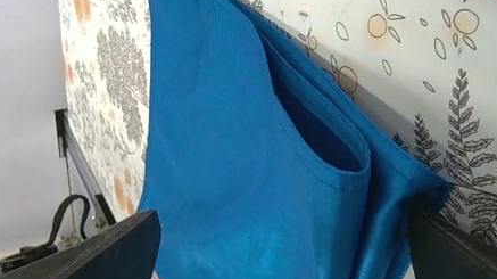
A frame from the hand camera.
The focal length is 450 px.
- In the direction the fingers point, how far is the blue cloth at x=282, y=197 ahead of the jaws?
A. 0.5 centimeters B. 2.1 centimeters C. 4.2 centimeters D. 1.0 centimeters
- C.
